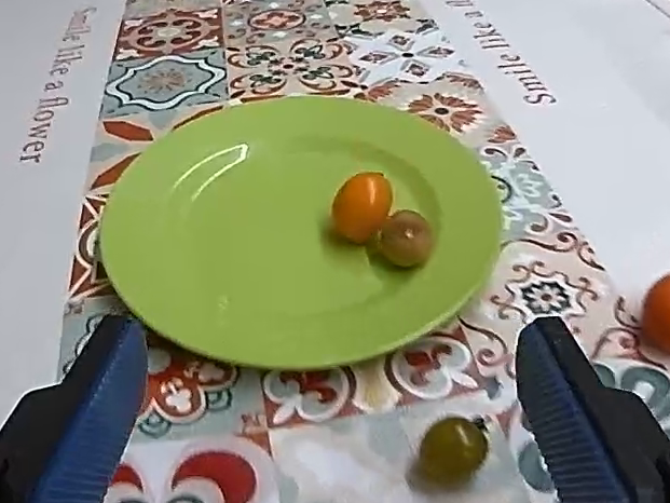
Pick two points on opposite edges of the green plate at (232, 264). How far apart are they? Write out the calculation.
Physical span ≈ 21.4 cm
Edge pixels: (98, 233), (505, 233)
Apparent span = 505 − 98 = 407 px
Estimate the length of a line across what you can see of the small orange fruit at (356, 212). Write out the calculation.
Physical span ≈ 4.1 cm
Edge pixels: (341, 240), (379, 173)
Apparent span = √((379 − 341)² + (240 − 173)²) = 77 px
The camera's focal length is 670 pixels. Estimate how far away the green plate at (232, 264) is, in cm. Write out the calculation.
Distance from the camera = focal length × physical span ÷ apparent span = 670 × 21.4 ÷ 407 = 35.2 cm
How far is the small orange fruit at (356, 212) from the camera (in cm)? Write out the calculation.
Distance from the camera = focal length × physical span ÷ apparent span = 670 × 4.1 ÷ 77 = 35.7 cm
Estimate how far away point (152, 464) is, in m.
0.25
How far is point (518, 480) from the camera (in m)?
0.24
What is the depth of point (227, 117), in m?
0.43
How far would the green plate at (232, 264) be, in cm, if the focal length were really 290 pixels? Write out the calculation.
Distance from the camera = focal length × physical span ÷ apparent span = 290 × 21.4 ÷ 407 = 15.2 cm
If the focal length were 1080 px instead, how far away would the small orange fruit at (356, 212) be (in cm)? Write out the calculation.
Distance from the camera = focal length × physical span ÷ apparent span = 1080 × 4.1 ÷ 77 = 57.5 cm
